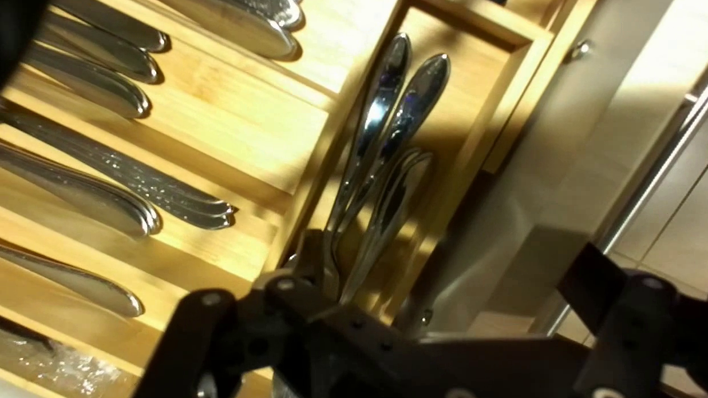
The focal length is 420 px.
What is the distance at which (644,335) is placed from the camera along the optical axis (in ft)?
0.287

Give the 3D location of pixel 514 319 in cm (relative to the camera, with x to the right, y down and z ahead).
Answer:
(5.6, 4.3, 14.7)

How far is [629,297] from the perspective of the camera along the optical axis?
107 millimetres

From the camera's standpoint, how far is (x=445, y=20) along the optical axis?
0.640 ft

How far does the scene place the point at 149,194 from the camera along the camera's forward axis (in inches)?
8.81

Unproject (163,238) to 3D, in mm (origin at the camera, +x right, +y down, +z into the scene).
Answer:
(-108, 23, 239)

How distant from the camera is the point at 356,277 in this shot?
223 mm

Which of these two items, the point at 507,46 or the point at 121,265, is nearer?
the point at 507,46

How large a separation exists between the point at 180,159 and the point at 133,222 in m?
0.049

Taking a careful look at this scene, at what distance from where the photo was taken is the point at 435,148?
211mm

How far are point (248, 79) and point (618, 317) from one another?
0.608 feet

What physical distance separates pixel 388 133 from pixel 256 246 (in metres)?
0.096

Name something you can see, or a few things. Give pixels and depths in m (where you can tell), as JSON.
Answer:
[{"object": "bar handle", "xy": [647, 183]}, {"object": "wooden utensil tray", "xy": [236, 117], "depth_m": 0.219}, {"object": "crinkled clear wrapper", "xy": [75, 366]}]

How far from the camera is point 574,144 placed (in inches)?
5.20

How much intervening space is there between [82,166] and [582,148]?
234mm

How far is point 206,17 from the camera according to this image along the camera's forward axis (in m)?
0.202

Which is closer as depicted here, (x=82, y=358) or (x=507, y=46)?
(x=507, y=46)
